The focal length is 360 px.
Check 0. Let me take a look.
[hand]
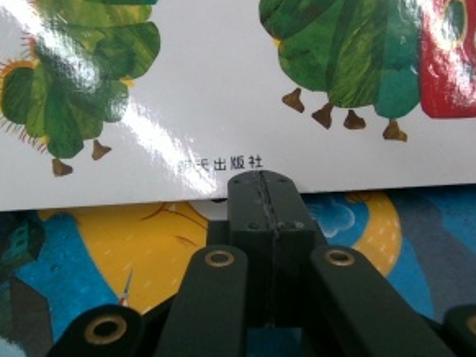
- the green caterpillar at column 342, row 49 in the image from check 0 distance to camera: 9.5 cm.
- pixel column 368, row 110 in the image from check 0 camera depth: 9.5 cm.
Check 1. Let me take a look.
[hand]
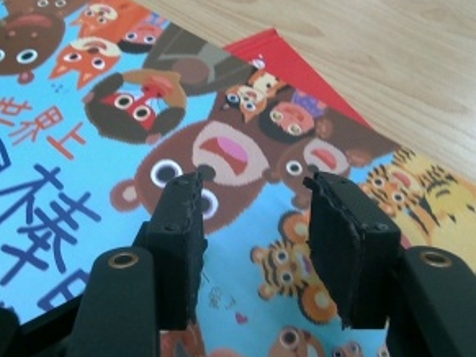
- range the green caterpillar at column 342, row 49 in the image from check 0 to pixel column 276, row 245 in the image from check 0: 5.7 cm.
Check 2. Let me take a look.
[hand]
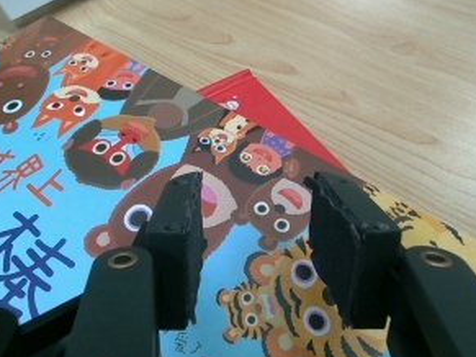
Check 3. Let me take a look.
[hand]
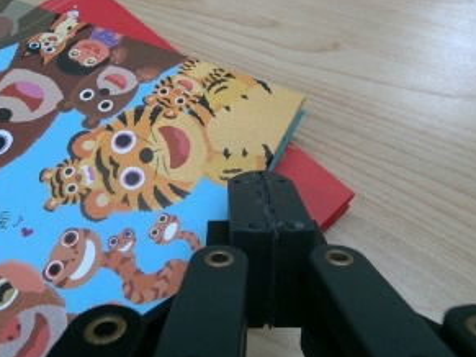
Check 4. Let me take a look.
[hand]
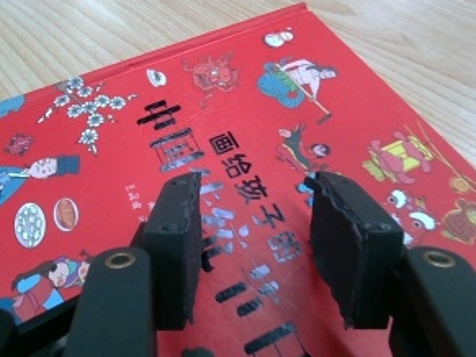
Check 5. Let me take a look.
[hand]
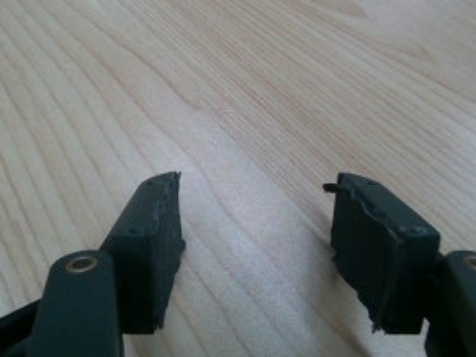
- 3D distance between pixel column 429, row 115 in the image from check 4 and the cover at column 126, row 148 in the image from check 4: 12.6 cm.
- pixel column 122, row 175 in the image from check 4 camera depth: 12.6 cm.
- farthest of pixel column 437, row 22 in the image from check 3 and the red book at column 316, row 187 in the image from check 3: Pixel column 437, row 22 in the image from check 3.
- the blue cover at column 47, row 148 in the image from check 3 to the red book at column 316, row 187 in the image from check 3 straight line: 9.3 cm.
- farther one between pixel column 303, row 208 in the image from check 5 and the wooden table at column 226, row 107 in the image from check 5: The wooden table at column 226, row 107 in the image from check 5.
